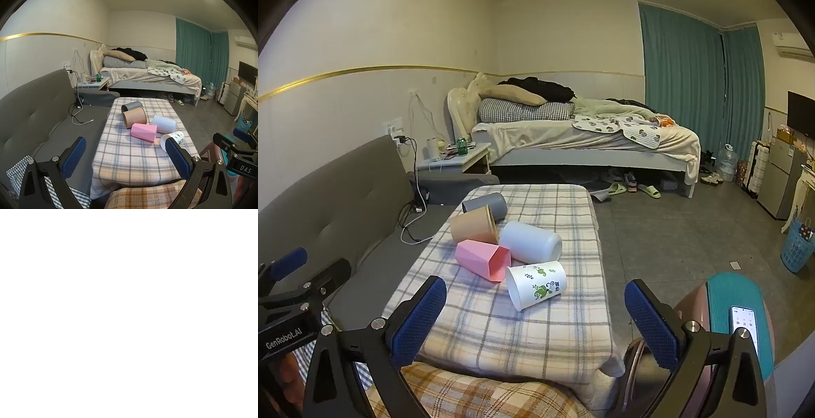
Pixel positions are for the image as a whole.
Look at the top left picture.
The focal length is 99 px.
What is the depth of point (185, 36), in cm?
217.6
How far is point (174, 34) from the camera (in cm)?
223.0
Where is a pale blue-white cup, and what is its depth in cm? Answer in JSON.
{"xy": [164, 124], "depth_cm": 37.9}
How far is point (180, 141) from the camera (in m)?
0.309
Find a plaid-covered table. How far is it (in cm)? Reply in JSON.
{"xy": [129, 157], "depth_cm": 31.1}
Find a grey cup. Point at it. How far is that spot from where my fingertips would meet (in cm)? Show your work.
Where the fingertips would meet: pixel (125, 136), depth: about 13.1 cm
Grey cup: pixel (131, 106), depth: about 49.6 cm
Ahead = object depth - fingertip depth = 49.6 - 13.1 = 36.5 cm
Right of the fingertips: about 3.0 cm
Down from the fingertips: about -5.4 cm
Total distance = sqrt(ahead^2 + right^2 + down^2) = sqrt(36.5^2 + 3.0^2 + (-5.4)^2) = 37.0 cm
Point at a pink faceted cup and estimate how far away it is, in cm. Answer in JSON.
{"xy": [143, 131], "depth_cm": 35.7}
